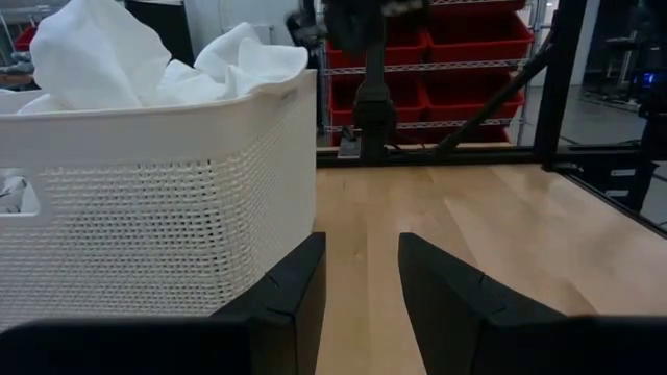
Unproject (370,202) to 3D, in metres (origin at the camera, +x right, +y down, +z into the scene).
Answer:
(0.057, 0.019, 0.563)

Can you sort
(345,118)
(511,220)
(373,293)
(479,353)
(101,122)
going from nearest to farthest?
(479,353)
(101,122)
(373,293)
(511,220)
(345,118)

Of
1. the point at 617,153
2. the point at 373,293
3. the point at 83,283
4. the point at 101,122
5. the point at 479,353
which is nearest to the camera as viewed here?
the point at 479,353

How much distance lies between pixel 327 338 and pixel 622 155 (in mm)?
756

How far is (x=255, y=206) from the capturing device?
0.20 metres

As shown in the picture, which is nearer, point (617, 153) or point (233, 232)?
point (233, 232)

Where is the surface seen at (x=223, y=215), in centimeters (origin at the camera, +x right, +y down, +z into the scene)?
(-5.8, 1.2, 17.3)

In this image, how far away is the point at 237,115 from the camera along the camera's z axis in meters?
0.17

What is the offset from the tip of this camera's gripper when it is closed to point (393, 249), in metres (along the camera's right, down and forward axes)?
(0.062, 0.055, 0.317)

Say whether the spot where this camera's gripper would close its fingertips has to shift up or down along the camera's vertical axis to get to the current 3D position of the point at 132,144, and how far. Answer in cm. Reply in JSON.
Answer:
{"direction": "up", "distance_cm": 4.1}

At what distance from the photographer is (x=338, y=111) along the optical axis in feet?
6.20

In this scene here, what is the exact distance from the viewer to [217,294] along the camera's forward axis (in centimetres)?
19.1

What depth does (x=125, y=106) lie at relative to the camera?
0.694ft

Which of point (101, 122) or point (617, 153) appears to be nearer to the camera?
point (101, 122)

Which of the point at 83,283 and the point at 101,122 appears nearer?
the point at 101,122

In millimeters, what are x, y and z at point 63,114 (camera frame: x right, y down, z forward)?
(-121, -34, 148)

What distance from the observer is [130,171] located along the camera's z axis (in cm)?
16.0

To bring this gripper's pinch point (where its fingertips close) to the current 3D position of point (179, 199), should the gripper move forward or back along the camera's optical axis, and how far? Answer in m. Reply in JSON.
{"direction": "forward", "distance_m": 0.056}

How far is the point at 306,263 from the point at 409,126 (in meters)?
2.13

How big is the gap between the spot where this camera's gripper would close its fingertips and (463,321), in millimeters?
46

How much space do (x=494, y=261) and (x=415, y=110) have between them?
70.22 inches

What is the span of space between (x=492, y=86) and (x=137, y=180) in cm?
226.3

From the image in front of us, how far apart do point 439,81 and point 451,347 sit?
2237 mm

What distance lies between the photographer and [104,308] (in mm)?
199

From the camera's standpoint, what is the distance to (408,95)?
213.8 cm

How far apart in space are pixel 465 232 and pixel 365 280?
17.4 cm

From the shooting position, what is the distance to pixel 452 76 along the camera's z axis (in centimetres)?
207.7
